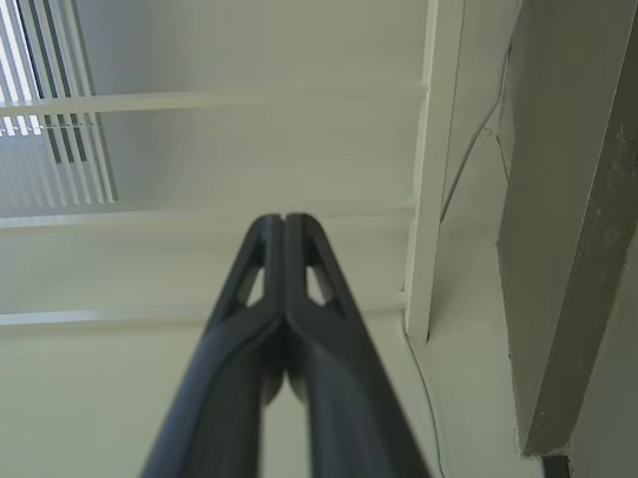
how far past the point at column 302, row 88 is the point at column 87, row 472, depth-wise 20.1 cm
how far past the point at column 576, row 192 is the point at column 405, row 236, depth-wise 28.2 cm
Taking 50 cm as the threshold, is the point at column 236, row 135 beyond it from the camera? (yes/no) yes
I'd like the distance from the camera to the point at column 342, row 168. 109.3 cm
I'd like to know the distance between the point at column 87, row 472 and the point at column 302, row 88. 73.5 cm
